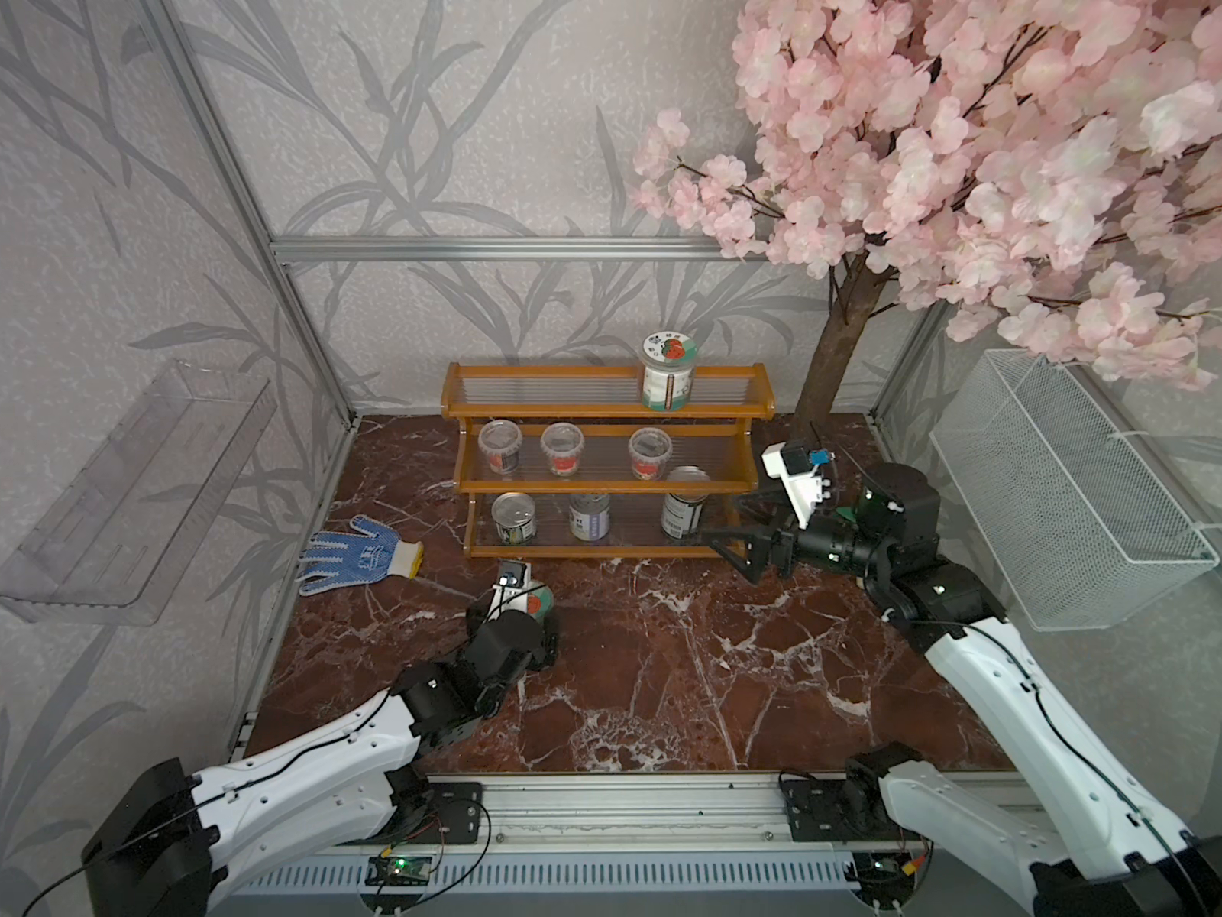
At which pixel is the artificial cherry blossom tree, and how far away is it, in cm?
(1107, 181), 59.6 cm
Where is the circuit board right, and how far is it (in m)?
(882, 874), 0.747 m
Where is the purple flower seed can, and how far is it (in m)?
(590, 516), 0.957 m
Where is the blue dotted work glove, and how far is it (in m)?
(334, 561), 0.993 m
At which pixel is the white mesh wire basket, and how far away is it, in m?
(1079, 517), 0.630 m
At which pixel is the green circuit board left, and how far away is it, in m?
(382, 870), 0.710 m
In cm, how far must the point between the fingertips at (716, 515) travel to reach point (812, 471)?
13.3
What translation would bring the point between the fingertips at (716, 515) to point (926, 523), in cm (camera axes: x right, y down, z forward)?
16.3, -0.8, -15.6
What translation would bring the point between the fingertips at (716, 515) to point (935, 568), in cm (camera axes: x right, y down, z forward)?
18.1, 3.8, -14.0
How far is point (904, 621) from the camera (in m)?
0.515
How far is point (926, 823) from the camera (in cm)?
58.1
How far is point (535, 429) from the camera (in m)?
0.907
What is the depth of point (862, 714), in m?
0.837
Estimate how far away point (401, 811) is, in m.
0.633
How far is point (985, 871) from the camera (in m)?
0.513
